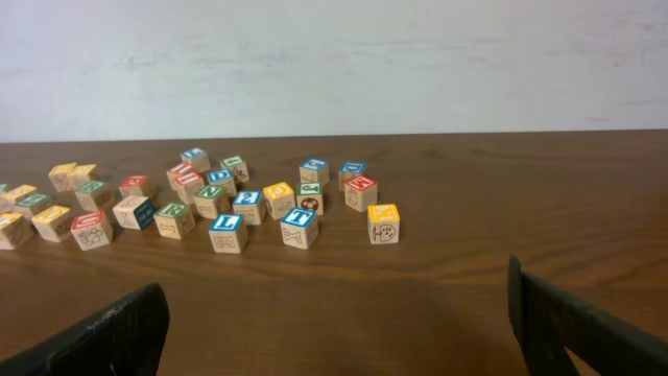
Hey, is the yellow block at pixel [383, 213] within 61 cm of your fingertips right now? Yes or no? Yes.
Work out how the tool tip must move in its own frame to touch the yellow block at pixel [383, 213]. Right by 5.5 cm, down by 10.5 cm, forward by 24.5 cm.
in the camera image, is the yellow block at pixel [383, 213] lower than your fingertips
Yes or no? No.
